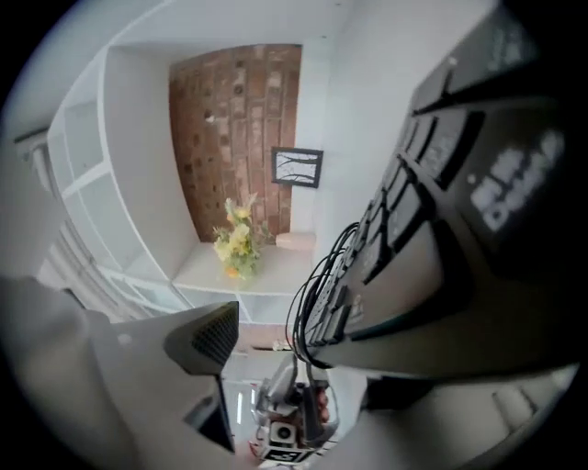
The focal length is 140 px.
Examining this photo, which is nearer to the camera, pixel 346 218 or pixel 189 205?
pixel 346 218

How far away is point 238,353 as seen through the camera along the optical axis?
70.19 inches

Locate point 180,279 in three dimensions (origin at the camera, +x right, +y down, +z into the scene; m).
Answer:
(-0.390, 0.154, 0.384)

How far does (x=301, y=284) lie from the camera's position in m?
0.416

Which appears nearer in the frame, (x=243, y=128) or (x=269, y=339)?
(x=243, y=128)

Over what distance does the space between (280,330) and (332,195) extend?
1649 millimetres

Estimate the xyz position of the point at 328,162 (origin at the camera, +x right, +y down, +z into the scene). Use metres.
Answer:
(0.079, -0.173, 0.305)

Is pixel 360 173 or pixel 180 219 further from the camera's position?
pixel 180 219

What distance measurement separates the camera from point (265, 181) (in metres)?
0.495

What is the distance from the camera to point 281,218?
591 mm

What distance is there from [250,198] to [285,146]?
222mm

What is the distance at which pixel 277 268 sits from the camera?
1.519 feet

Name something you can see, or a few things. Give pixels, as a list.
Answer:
- keyboard (442, 202)

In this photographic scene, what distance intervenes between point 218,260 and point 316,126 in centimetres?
54.2

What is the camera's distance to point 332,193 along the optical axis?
287mm

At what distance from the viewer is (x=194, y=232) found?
1.700ft

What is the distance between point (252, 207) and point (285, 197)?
0.144 m

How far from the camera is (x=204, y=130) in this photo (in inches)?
14.55
